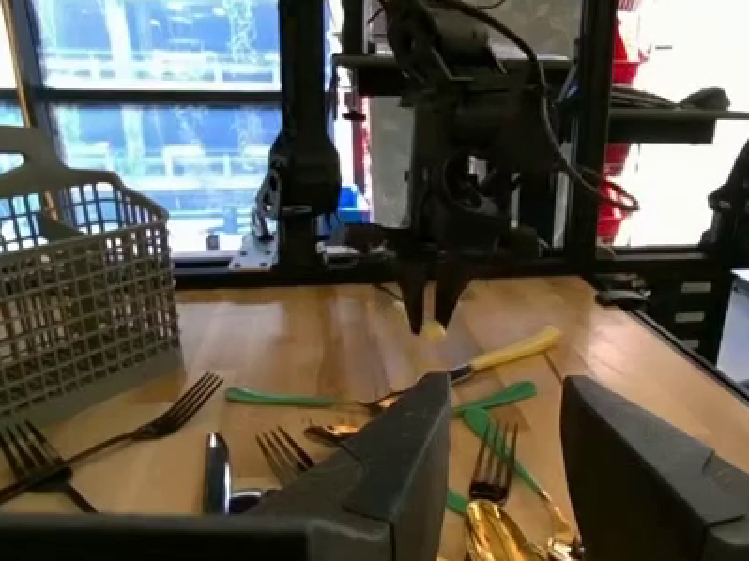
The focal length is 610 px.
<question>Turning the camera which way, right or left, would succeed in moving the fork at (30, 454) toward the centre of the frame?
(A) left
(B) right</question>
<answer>(A)</answer>
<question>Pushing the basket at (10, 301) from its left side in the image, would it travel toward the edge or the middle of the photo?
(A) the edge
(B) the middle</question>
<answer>(B)</answer>
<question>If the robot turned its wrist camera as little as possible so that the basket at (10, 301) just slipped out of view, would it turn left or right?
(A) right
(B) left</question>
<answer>(A)</answer>
